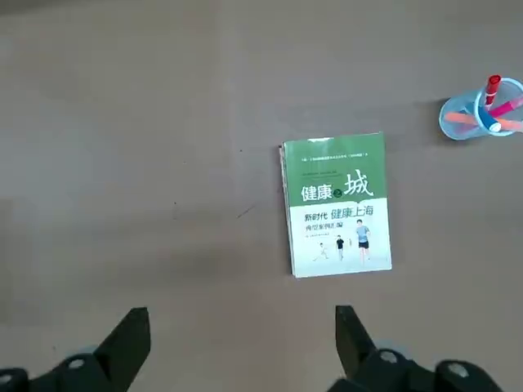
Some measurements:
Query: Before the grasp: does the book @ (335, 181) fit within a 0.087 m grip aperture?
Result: No
